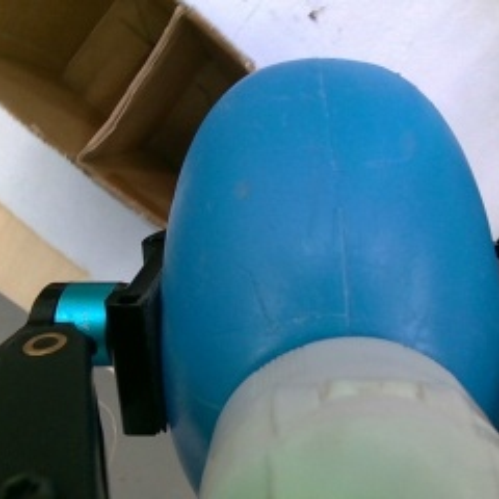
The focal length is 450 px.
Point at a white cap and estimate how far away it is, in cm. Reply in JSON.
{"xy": [352, 421], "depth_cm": 5.4}
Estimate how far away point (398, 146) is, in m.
0.08
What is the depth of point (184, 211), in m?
0.09
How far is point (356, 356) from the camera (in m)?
0.07
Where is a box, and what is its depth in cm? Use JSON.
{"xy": [111, 71], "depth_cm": 38.3}
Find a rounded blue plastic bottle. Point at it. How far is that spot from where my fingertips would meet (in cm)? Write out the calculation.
Where the fingertips would meet: at (313, 279), depth ~ 11.4 cm
Rounded blue plastic bottle: at (331, 238), depth ~ 7.5 cm
Ahead = object depth - fingertip depth = 7.5 - 11.4 = -3.9 cm
Right of the fingertips ~ 0.0 cm
Down from the fingertips ~ -0.9 cm
Straight-line distance = sqrt(ahead**2 + right**2 + down**2) = sqrt((-3.9)**2 + 0.0**2 + (-0.9)**2) = 4.0 cm
